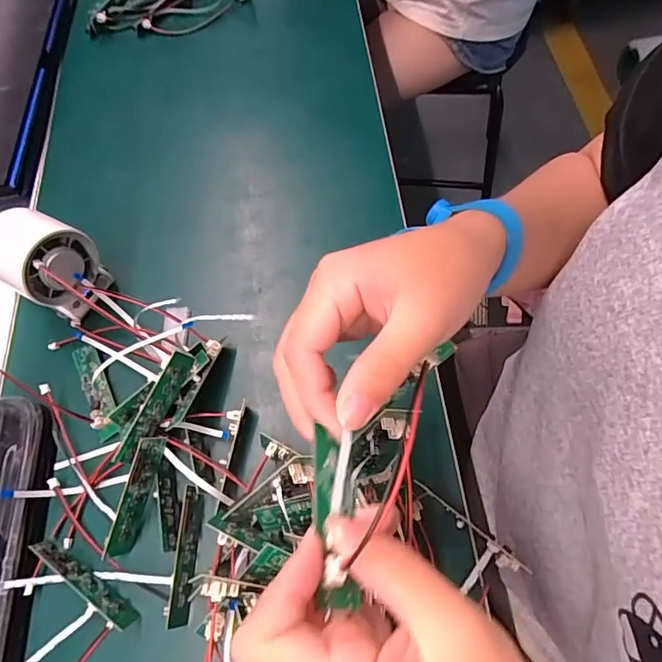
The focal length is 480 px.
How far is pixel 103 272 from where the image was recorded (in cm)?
40.2

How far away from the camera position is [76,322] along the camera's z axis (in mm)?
396

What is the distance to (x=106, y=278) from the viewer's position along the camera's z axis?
15.77 inches

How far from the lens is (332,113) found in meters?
0.50

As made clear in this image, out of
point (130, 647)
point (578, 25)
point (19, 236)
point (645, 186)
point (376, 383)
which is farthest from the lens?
point (578, 25)

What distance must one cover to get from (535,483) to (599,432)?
0.288ft

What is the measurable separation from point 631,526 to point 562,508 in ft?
0.24

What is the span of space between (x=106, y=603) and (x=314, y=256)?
294 mm

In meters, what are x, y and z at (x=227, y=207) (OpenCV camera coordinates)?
(-0.099, -0.118, 0.452)

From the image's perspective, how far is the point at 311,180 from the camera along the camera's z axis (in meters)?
0.46

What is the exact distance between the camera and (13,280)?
1.129 feet

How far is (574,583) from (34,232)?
43.8cm

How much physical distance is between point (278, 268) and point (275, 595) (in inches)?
11.63

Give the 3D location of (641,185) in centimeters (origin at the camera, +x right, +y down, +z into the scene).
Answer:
(15.9, -7.5, 24.9)

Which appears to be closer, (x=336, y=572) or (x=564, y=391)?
(x=336, y=572)

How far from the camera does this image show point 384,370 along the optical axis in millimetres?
184

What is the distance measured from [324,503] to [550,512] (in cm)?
19.0

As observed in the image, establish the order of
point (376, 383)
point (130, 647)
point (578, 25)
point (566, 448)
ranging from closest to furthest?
1. point (376, 383)
2. point (566, 448)
3. point (130, 647)
4. point (578, 25)

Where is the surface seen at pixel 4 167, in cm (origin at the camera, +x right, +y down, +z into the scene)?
(-31.2, -15.6, 44.9)

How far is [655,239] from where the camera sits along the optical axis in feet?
0.70

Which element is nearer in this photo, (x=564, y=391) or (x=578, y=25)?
(x=564, y=391)

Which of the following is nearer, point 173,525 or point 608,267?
point 608,267

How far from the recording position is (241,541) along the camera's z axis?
29.0 centimetres
